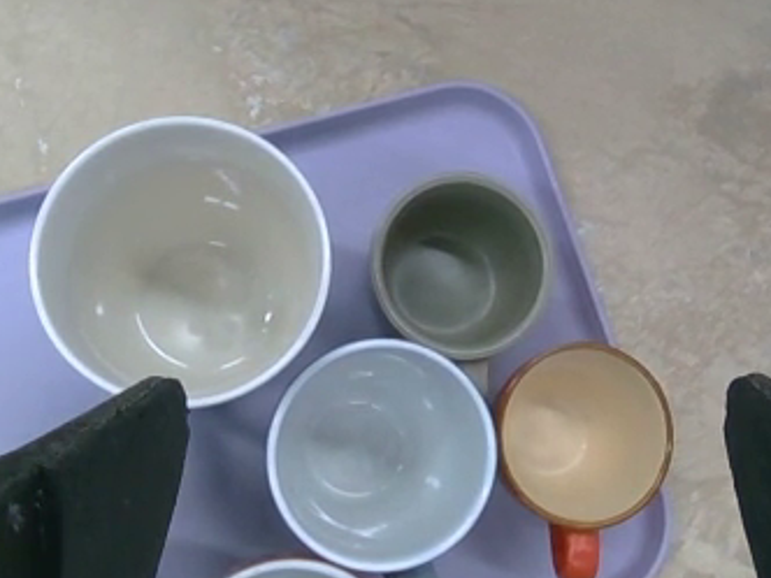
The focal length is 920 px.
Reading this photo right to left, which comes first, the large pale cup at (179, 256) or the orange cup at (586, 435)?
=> The orange cup
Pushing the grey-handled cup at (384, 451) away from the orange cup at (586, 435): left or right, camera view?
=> Left
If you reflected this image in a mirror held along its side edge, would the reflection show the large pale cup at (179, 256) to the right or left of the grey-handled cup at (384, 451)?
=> Right
